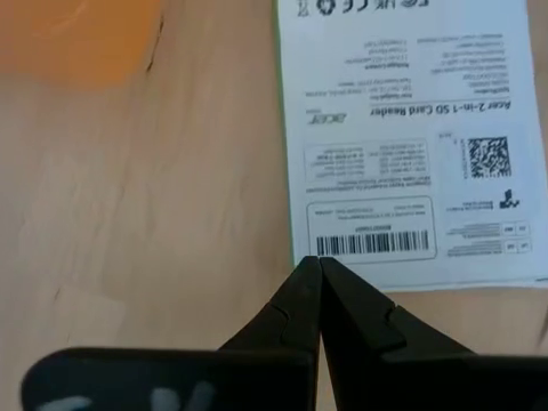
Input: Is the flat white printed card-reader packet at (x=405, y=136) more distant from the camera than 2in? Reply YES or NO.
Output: YES.
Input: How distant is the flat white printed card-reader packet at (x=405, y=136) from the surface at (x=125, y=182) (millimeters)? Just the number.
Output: 102
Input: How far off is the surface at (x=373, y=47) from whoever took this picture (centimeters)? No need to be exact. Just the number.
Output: 14
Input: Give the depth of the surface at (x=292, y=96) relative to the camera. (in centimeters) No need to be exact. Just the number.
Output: 13
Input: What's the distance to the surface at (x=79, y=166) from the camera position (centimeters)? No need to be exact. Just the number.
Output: 14
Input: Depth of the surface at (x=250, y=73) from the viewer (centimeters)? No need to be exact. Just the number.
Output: 14
